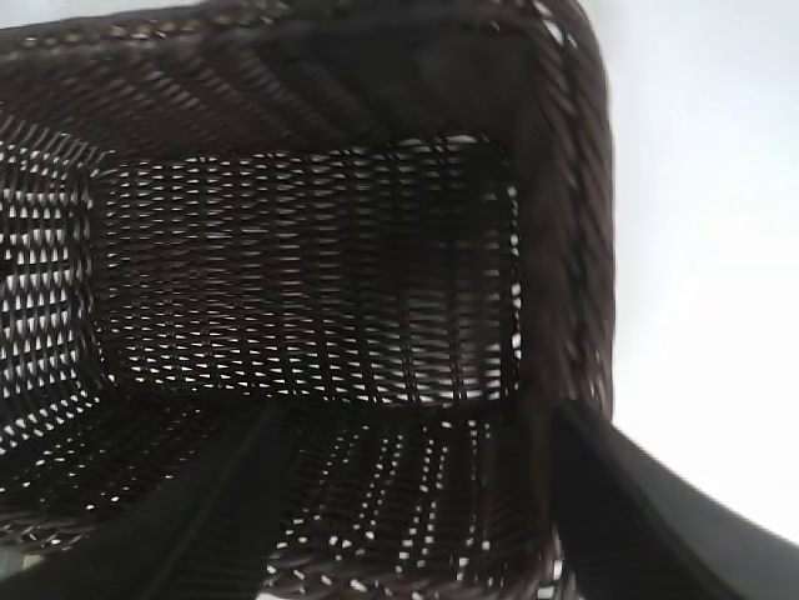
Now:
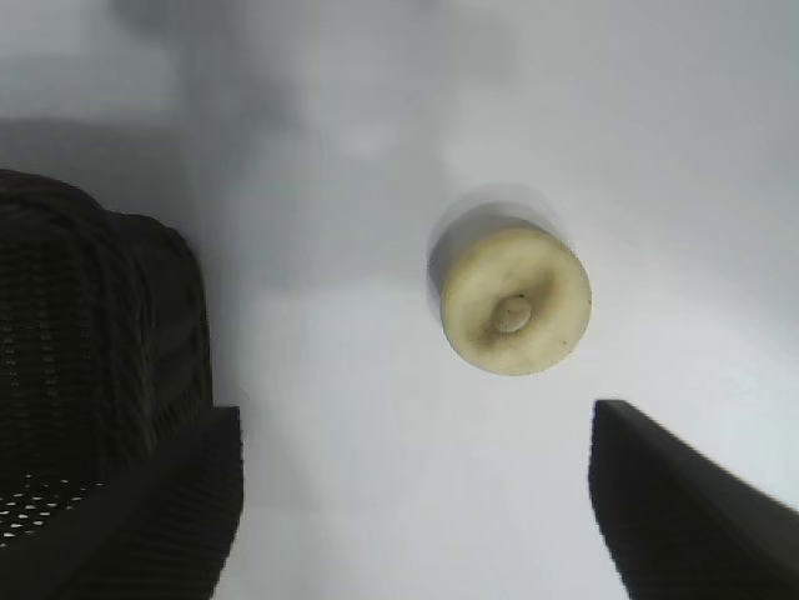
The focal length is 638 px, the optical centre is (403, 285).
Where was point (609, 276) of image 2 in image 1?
out of view
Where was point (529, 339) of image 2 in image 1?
out of view
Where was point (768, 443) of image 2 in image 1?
out of view
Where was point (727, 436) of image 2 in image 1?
out of view
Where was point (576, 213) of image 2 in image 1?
out of view
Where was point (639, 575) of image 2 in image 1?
on the gripper
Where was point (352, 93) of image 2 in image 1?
out of view
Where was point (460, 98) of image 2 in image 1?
out of view
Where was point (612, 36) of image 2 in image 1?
out of view
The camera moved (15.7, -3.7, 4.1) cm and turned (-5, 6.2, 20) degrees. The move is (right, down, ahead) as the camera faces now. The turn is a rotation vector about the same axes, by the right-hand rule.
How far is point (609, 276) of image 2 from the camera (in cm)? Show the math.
Same point in image 1: out of view, so can't triangulate
Estimated depth ≈ 26.4 cm
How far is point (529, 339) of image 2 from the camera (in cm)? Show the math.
Same point in image 1: out of view, so can't triangulate
Estimated depth ≈ 24.5 cm
